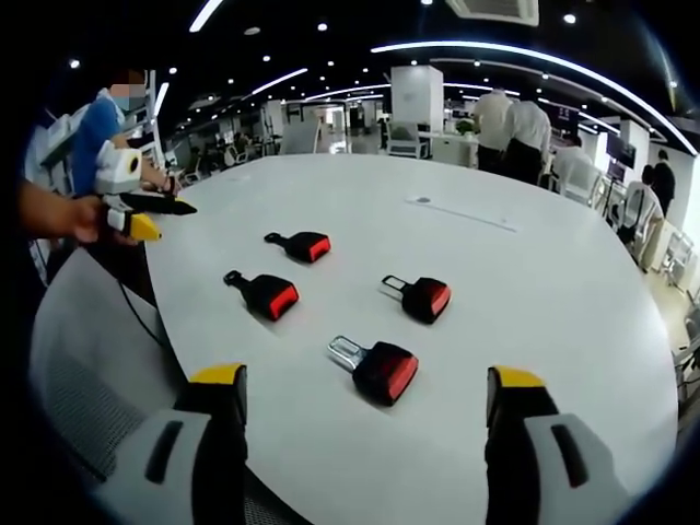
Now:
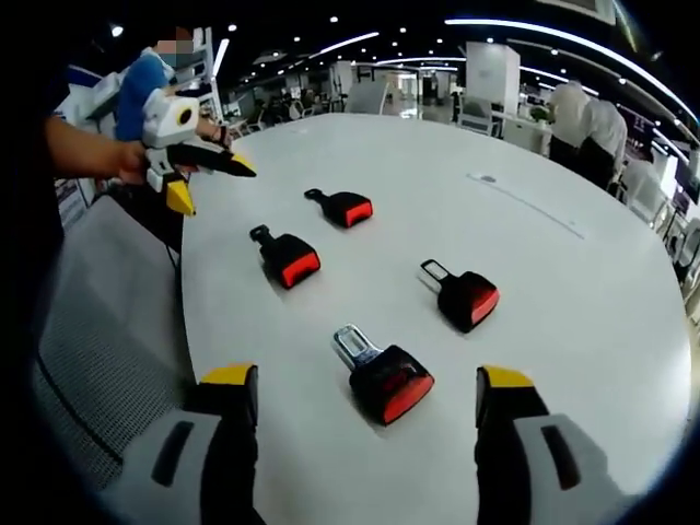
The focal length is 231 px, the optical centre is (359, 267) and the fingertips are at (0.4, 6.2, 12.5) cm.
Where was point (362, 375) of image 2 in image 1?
[362, 370]
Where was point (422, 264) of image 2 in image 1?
[383, 280]
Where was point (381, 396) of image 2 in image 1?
[381, 378]
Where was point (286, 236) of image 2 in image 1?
[261, 277]
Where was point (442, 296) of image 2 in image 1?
[405, 301]
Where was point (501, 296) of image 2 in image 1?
[452, 291]
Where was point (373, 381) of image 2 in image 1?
[371, 369]
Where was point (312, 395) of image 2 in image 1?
[321, 398]
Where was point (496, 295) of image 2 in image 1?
[447, 291]
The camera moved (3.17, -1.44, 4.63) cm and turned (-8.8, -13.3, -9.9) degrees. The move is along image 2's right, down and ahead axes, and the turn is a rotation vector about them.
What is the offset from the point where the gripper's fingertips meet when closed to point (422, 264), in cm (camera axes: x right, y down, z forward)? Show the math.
In image 1: (383, 280)
Lens distortion: too large to triangulate
Depth by eye ≈ 24.3 cm
Right of the camera ≈ 6.8 cm
Down from the camera ≈ -0.3 cm
From the fingertips = (right, down, depth) - fingertips = (6.8, -0.3, 24.3) - (0.4, 6.2, 12.5) = (6.4, -6.5, 11.8) cm
Between the fingers? no
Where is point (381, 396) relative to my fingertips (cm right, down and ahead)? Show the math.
In image 1: (381, 378)
Lens distortion: large, but it has little effect on this depth
Without the rotation = (381, 378) rotated by (8.8, 13.3, 9.9) degrees = (418, 347)
Disparity in y = 347 - 396 = -49 px
Pixels from centre = 347 - 267 = 80 px
Depth = (focal length * move down - pixels from centre * move ahead) / disparity = (231 * (-1.44) - 80 * 4.63) / (-49) = (-332.64 - 370.4) / (-49) = -703.04 / (-49) = 14.3 cm
Right of the camera ≈ 1.5 cm
Down from the camera ≈ 9.1 cm
From the fingertips = (right, down, depth) - fingertips = (1.5, 9.1, 14.3) - (0.4, 6.2, 12.5) = (1.1, 2.9, 1.8) cm
Between the fingers? no
